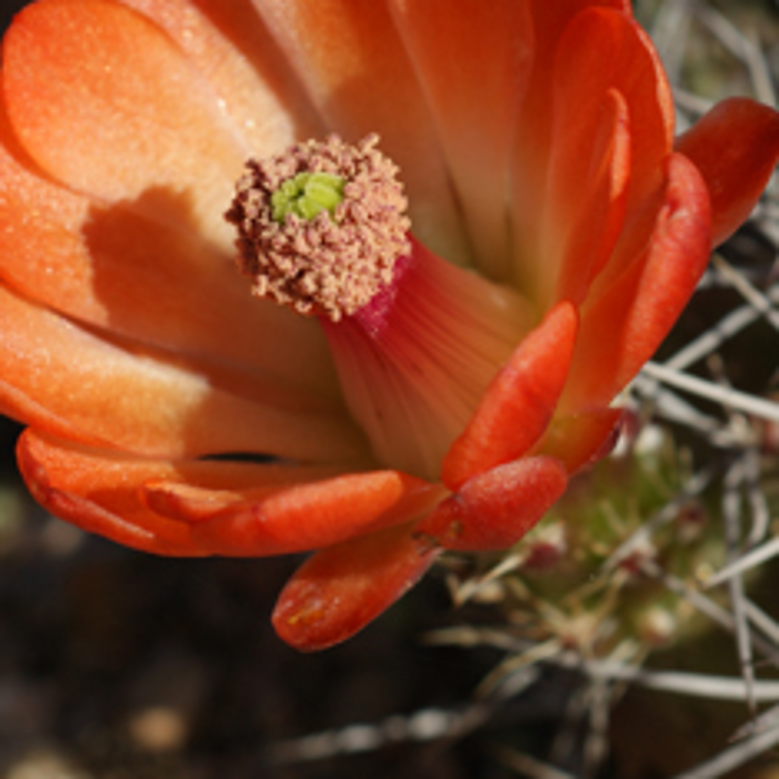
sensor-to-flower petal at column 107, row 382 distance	15 centimeters
